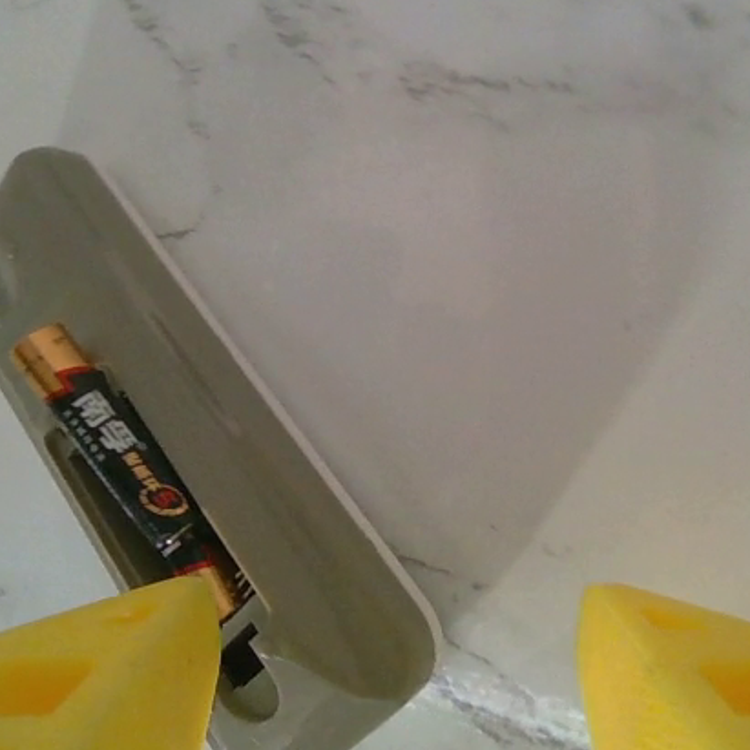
<question>Where does the battery at [125, 453] sit, left or right, with respect to the gripper?
A. right B. left</question>
<answer>B</answer>
<question>After going 2 cm forward, am I still short of the battery at [125, 453]?
A. No B. Yes</question>
<answer>B</answer>
